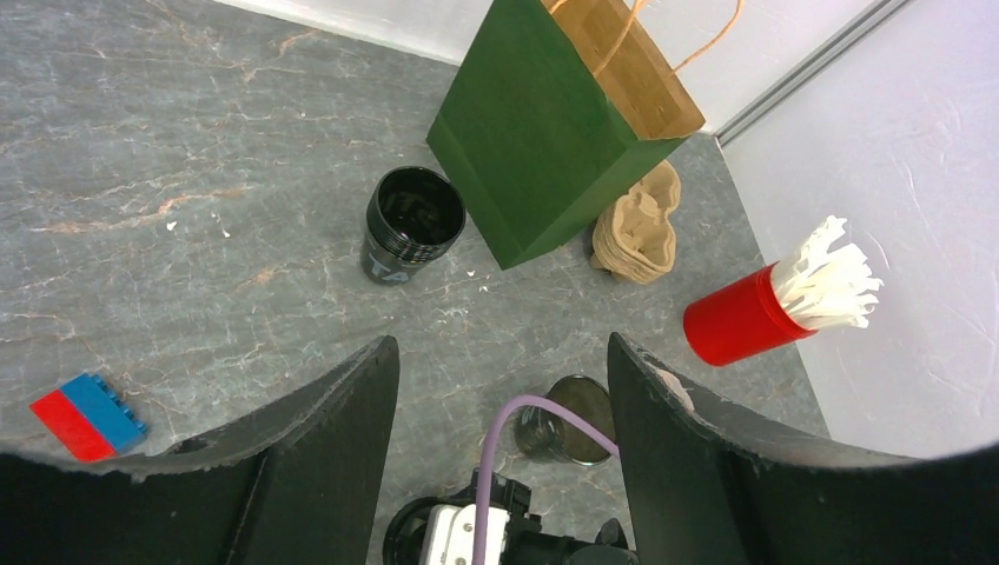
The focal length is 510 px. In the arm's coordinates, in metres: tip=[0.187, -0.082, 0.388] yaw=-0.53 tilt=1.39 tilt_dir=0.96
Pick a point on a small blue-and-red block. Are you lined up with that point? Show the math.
Small blue-and-red block: at (81, 411)
Going straight down, the gripper lands at: (316, 487)
Gap right in the picture ~ -0.181 m
Gap up in the picture ~ 0.041 m
Picture right, in the arm's axes = (cos(yaw), sin(yaw)) = (cos(-0.53), sin(-0.53)) = (0.863, -0.506)
Picture up, in the arm's axes = (-sin(yaw), cos(yaw)) = (0.506, 0.863)
Move = gap right * picture right + gap up * picture up = -0.181 * (0.863, -0.506) + 0.041 * (0.506, 0.863) = (-0.135, 0.127) m
Target = tip + move = (0.187, -0.082) + (-0.135, 0.127) = (0.052, 0.045) m
Length of the move = sqrt((-0.135)**2 + 0.127**2) = 0.185 m
Lined up (within 0.02 m)? 0.185 >= 0.02, so no
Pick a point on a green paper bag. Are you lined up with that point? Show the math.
Green paper bag: at (549, 135)
Going straight down, the gripper lands at: (316, 487)
Gap right in the picture ~ 0.143 m
Gap up in the picture ~ 0.312 m
Picture right, in the arm's axes = (cos(yaw), sin(yaw)) = (cos(-0.53), sin(-0.53)) = (0.863, -0.506)
Picture up, in the arm's axes = (-sin(yaw), cos(yaw)) = (0.506, 0.863)
Move = gap right * picture right + gap up * picture up = 0.143 * (0.863, -0.506) + 0.312 * (0.506, 0.863) = (0.281, 0.197) m
Target = tip + move = (0.187, -0.082) + (0.281, 0.197) = (0.468, 0.115) m
Length of the move = sqrt(0.281**2 + 0.197**2) = 0.343 m
Lined up (within 0.02 m)? 0.343 >= 0.02, so no
